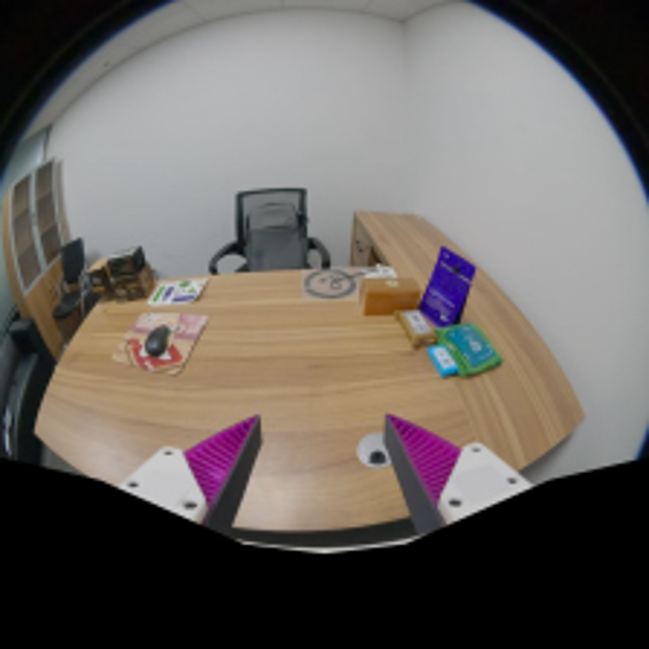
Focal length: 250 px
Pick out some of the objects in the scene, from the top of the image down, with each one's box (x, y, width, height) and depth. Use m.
1. black office chair: [209, 188, 121, 87], 1.288 m
2. purple box: [420, 246, 55, 81], 0.612 m
3. small brown box: [362, 278, 58, 38], 0.632 m
4. white green booklet: [148, 278, 61, 29], 0.740 m
5. small brown box: [394, 310, 43, 38], 0.591 m
6. red patterned mouse pad: [113, 313, 96, 61], 0.600 m
7. black computer mouse: [145, 324, 26, 32], 0.518 m
8. green packet: [437, 324, 64, 53], 0.526 m
9. small blue box: [426, 345, 32, 32], 0.531 m

